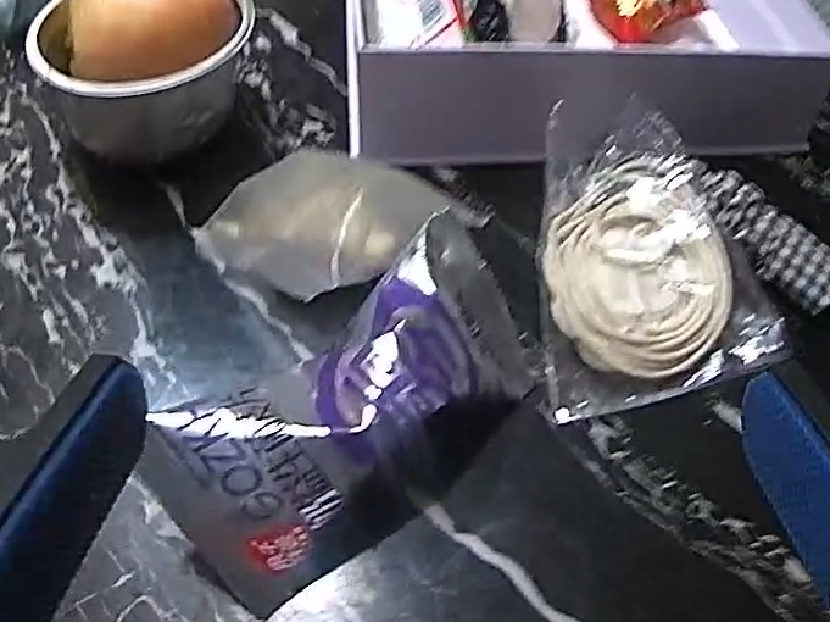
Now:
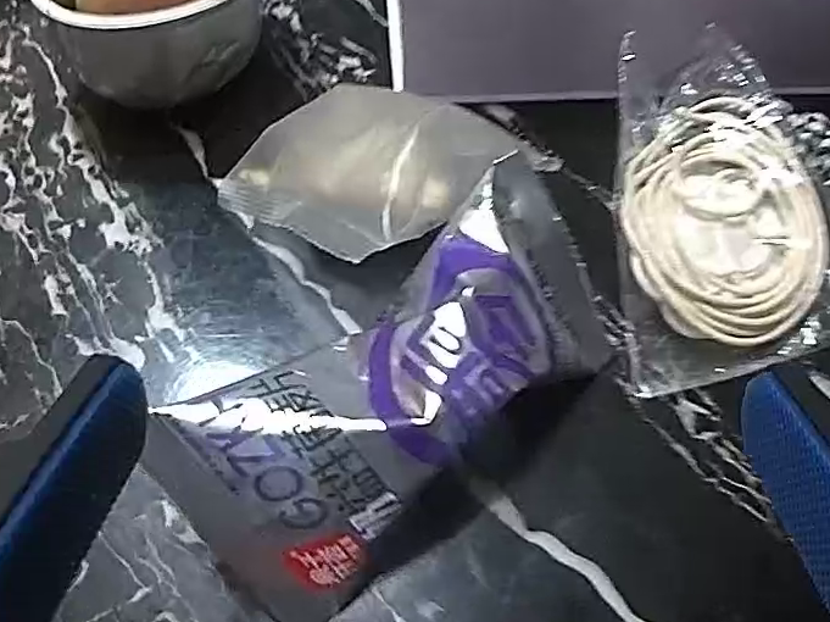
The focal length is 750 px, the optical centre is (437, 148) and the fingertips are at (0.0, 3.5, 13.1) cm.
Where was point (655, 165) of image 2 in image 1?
[577, 220]
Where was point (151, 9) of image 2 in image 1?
[138, 79]
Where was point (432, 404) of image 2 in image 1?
[368, 415]
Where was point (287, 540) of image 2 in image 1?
[248, 530]
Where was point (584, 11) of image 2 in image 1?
[519, 84]
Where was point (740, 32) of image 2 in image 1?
[661, 100]
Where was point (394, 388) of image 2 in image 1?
[338, 403]
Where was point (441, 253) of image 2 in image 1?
[381, 294]
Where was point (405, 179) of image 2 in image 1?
[351, 232]
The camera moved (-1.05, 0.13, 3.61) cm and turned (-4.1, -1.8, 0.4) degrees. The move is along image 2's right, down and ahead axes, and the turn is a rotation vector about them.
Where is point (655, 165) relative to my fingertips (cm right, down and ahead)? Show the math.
In image 1: (577, 220)
Lens distortion: too large to triangulate
Depth by eye ≈ 23.1 cm
Right of the camera ≈ 6.9 cm
Down from the camera ≈ 0.5 cm
Offset = (right, down, depth) - fingertips = (6.9, 0.5, 23.1) - (0.0, 3.5, 13.1) = (6.9, -3.0, 10.0) cm
Would closing now pinch that exact spot? no
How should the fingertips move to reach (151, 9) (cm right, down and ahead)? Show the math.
In image 1: (138, 79)
Lens distortion: too large to triangulate
Depth by eye ≈ 23.2 cm
Right of the camera ≈ -9.4 cm
Down from the camera ≈ -4.6 cm
Offset = (right, down, depth) - fingertips = (-9.4, -4.6, 23.2) - (0.0, 3.5, 13.1) = (-9.4, -8.1, 10.1) cm
Would closing now pinch that exact spot? no
